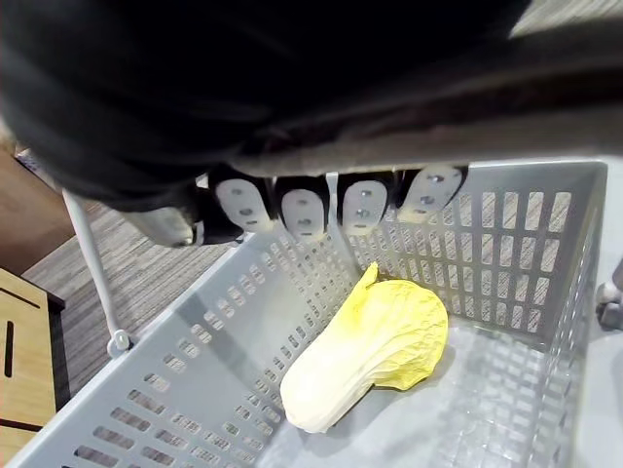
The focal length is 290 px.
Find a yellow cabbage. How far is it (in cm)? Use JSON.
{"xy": [366, 356], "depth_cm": 26.9}
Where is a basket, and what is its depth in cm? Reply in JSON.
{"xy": [545, 244], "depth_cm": 20.8}
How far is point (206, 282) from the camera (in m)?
0.222
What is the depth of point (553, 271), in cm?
21.5
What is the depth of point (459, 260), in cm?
25.9
